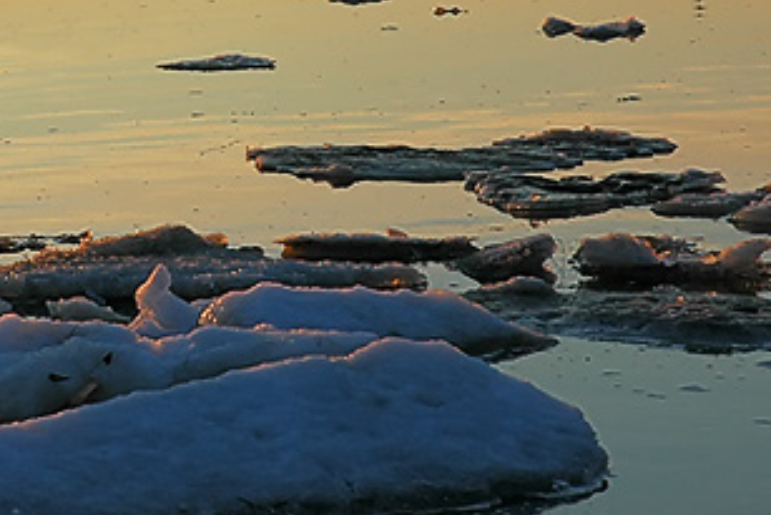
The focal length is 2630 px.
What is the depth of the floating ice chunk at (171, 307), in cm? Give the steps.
Edges: (134, 303), (207, 303)
Real span: about 20.8 cm
Span in the image = 207 - 134 = 73 px
Distance = focal length * real span / span in the image = 2630 * 20.8 / 73 = 749.4 cm
